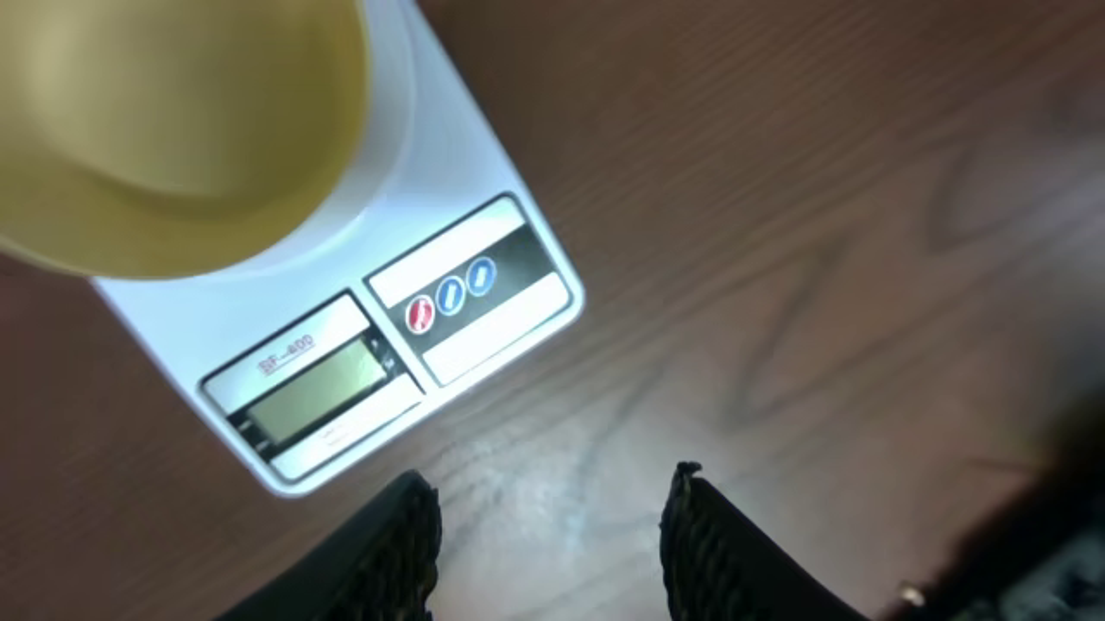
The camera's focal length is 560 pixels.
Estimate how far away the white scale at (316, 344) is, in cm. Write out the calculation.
True span ≈ 15.2 cm
Edge pixels: (158, 365), (498, 141)
Span in the image = sqrt((498 - 158)^2 + (365 - 141)^2) = 407 px
Depth = focal length * true span / span in the image = 560 * 15.2 / 407 = 20.9 cm
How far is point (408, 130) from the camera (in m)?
0.203
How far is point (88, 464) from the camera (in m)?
0.224
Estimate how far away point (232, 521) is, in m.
0.237
